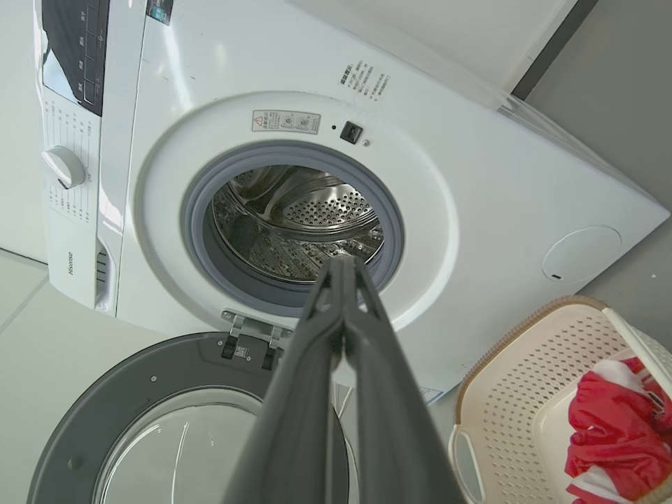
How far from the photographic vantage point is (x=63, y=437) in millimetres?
489

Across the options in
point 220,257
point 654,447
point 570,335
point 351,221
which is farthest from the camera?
point 351,221

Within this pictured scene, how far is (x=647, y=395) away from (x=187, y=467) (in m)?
0.63

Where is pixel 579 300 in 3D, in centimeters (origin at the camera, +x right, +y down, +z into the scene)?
(30.6, 6.1, 42.9)

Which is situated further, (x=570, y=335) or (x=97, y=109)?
(x=570, y=335)

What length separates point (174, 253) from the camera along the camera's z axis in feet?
1.87

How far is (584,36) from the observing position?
78.2cm

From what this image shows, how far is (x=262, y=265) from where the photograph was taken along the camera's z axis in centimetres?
70.0

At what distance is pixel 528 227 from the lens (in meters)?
0.49

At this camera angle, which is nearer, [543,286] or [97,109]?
[97,109]

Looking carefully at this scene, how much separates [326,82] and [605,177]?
14.83 inches

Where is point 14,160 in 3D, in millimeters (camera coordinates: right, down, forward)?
(-1101, -313, 1143)

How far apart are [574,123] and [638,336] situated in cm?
57.9

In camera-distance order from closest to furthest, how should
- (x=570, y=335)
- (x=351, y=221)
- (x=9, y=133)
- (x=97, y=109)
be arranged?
1. (x=97, y=109)
2. (x=570, y=335)
3. (x=351, y=221)
4. (x=9, y=133)

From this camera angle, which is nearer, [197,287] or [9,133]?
[197,287]

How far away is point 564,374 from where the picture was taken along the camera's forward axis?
0.54m

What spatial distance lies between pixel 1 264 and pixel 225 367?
1.38 meters

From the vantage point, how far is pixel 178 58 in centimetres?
36.6

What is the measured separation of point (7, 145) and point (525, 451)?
165.4cm

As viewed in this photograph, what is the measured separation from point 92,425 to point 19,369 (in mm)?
854

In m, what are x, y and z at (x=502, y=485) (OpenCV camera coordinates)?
(0.242, 0.341, 0.495)

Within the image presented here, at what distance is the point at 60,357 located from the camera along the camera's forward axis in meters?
1.14

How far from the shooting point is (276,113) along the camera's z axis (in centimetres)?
41.7
